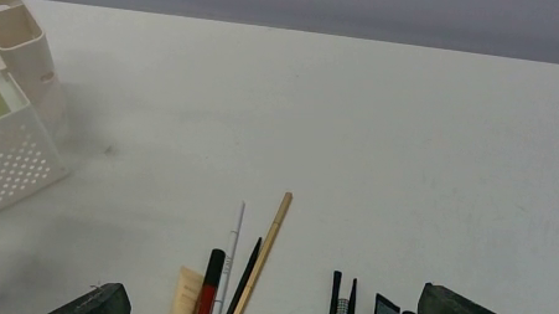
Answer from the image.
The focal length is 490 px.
> If the image were flipped top to bottom before planning, on which side, right or left, would the white compartmented box located at column 1, row 165 appear?
Left
> Looking at this photo directly, which side of the picture is the white compartmented box located at column 1, row 165 on, right or left?
Left
